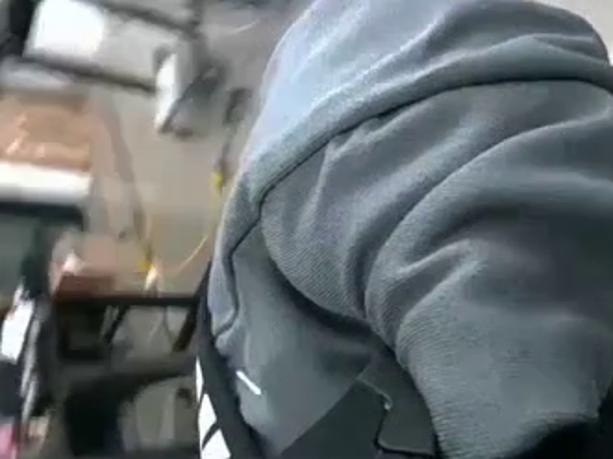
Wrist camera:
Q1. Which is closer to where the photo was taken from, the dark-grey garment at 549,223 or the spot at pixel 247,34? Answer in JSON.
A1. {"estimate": "dark-grey garment at 549,223"}

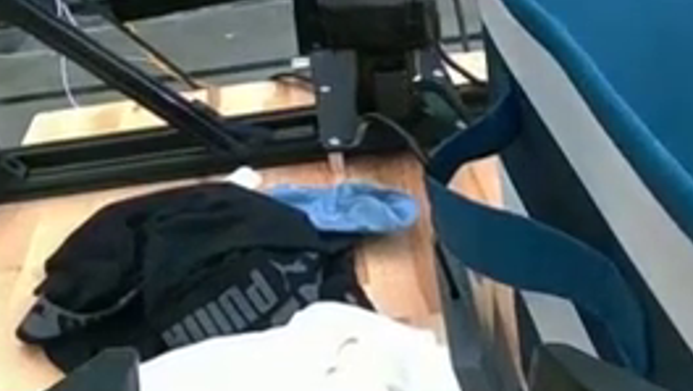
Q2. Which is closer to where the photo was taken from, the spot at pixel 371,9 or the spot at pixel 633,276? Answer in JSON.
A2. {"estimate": "spot at pixel 633,276"}

